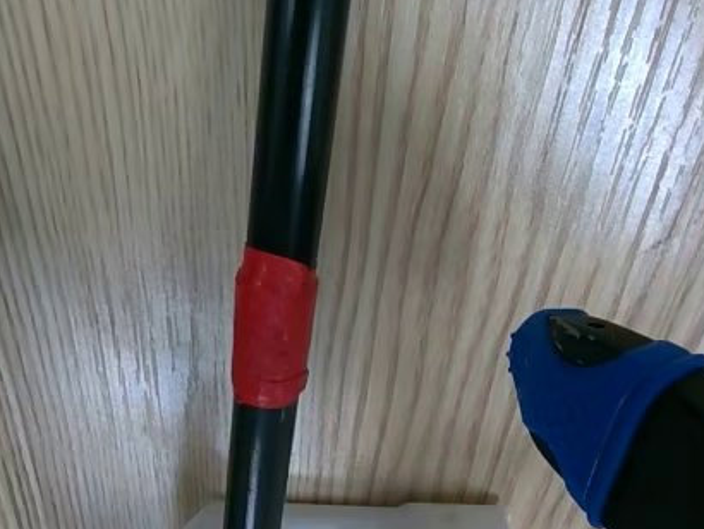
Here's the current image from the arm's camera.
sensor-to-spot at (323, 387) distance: 148 mm
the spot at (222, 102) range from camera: 116 mm
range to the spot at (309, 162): 101 mm
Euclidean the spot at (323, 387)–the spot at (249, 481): 32 mm
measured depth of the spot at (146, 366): 142 mm
